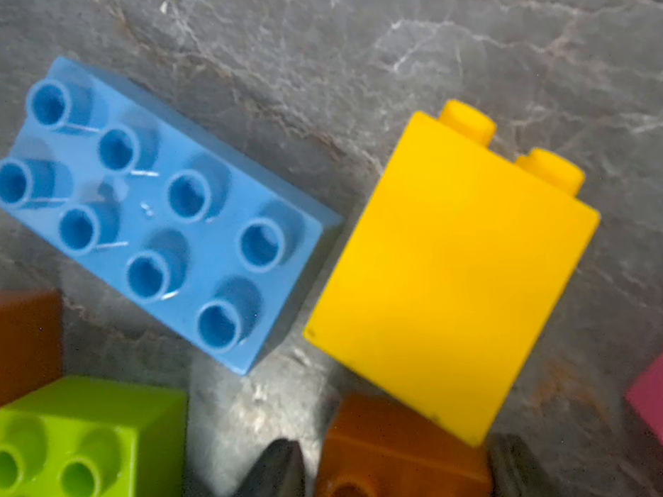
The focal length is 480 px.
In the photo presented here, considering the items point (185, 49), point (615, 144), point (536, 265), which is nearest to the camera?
point (536, 265)

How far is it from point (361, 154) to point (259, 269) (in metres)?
0.035

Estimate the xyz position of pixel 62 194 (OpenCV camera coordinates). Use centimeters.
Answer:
(-5.2, -1.1, 10.1)

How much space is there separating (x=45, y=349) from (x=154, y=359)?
0.024 metres

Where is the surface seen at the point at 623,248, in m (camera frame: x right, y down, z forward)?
(0.061, 0.000, 0.093)

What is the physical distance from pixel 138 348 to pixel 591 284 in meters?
0.104

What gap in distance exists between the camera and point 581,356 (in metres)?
0.098

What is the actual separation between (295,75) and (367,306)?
0.056m

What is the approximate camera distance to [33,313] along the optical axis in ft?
0.392

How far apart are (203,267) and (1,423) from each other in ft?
0.173

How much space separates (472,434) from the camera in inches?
2.91

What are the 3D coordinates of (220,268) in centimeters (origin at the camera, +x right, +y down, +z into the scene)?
(-2.0, 0.3, 9.4)

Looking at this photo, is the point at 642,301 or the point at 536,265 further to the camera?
the point at 642,301

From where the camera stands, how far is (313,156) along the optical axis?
108 mm

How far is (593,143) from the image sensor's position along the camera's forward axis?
9.2 centimetres

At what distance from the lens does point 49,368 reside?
124mm

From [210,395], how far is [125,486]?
23 mm

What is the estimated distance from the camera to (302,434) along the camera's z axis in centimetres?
11.5

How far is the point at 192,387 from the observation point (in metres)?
0.121

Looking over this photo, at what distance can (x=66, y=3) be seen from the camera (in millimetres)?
119

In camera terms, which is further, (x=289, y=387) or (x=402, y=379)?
(x=289, y=387)

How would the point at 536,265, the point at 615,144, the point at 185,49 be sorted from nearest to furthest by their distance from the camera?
the point at 536,265
the point at 615,144
the point at 185,49

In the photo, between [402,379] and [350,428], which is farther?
[350,428]
